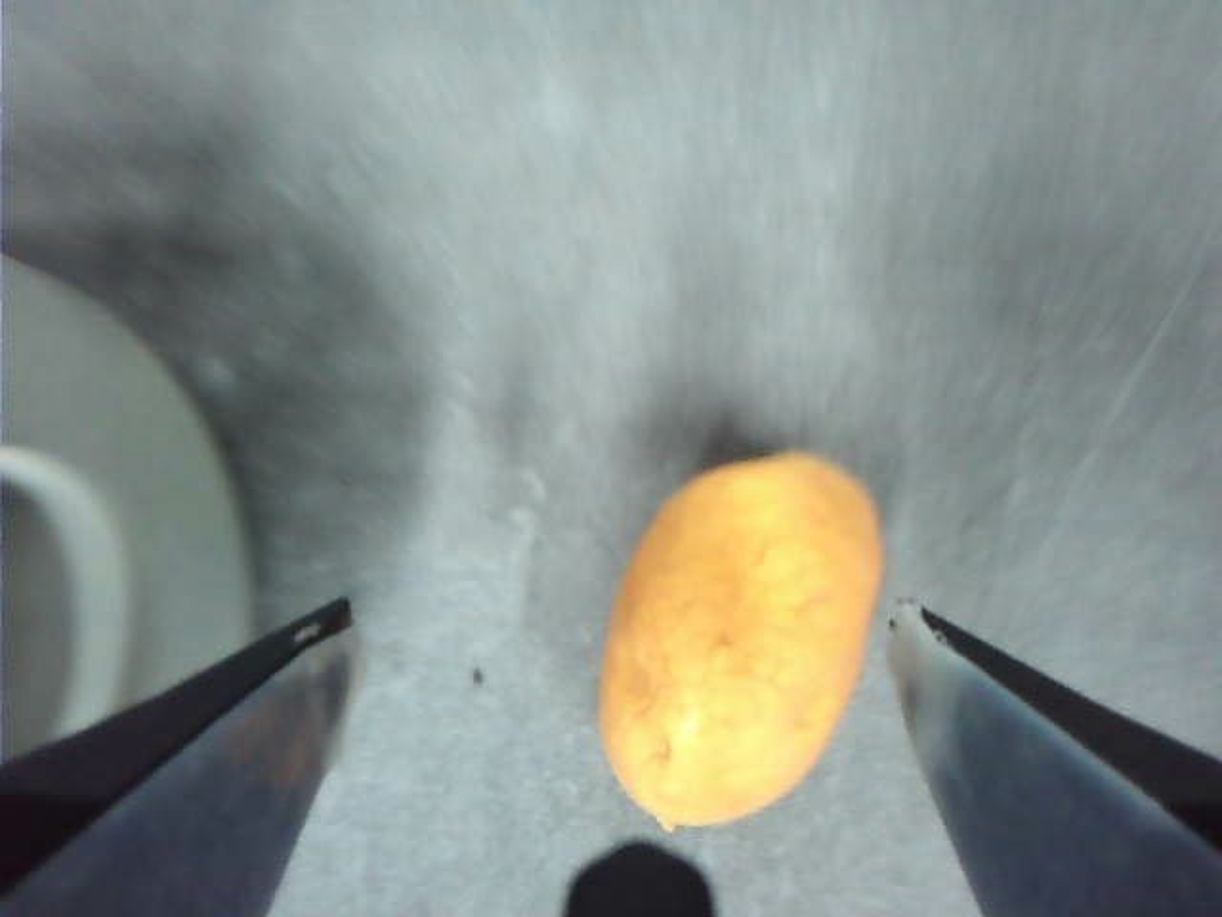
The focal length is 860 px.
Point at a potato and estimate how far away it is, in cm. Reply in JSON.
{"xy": [743, 633], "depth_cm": 18.3}
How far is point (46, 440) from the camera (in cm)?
16.8
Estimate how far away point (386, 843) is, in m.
0.240
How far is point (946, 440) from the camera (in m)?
0.244
